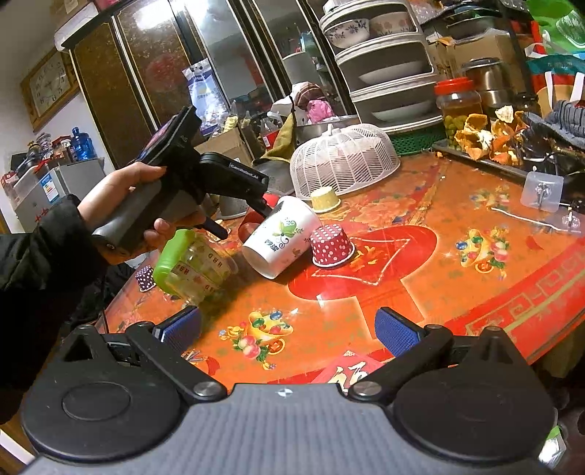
Q1. Find which of the cluttered tray @ (439, 145) and the white paper cup @ (281, 238) lies farther from the camera.
A1. The cluttered tray.

Q2. How much jaw opening does the white paper cup @ (281, 238) require?
A2. 5.5 cm.

Q3. How long would the white paper cup @ (281, 238) be if I held it up to a ruler?
A3. 9.3 cm.

